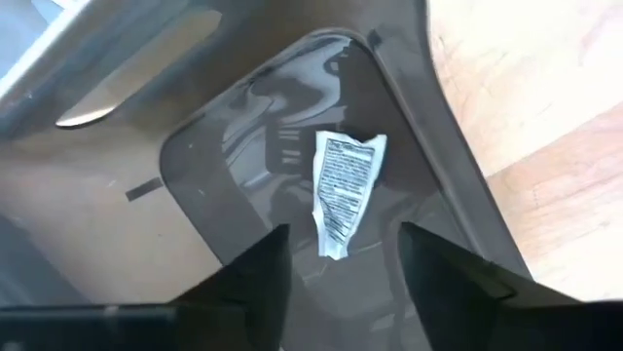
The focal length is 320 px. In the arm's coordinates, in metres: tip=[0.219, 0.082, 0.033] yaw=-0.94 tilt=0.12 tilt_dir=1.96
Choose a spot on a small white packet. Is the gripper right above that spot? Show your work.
Small white packet: pixel (347, 159)
Going straight down, the gripper lands at: (346, 196)
Gap right in the picture ≈ 0.000 m
Gap up in the picture ≈ 0.016 m
Picture right, in the arm's axes = (cos(yaw), sin(yaw)) = (cos(-0.94), sin(-0.94)) = (0.590, -0.808)
Picture up, in the arm's axes = (-sin(yaw), cos(yaw)) = (0.808, 0.590)
Move = gap right * picture right + gap up * picture up = 0.000 * (0.590, -0.808) + 0.016 * (0.808, 0.590) = (0.013, 0.009) m
New position = tip + move = (0.219, 0.082) + (0.013, 0.009) = (0.232, 0.091) m
Distance to move = sqrt(0.013^2 + 0.009^2) = 0.016 m
Lined up (within 0.02 m)? 0.016 < 0.02, so yes
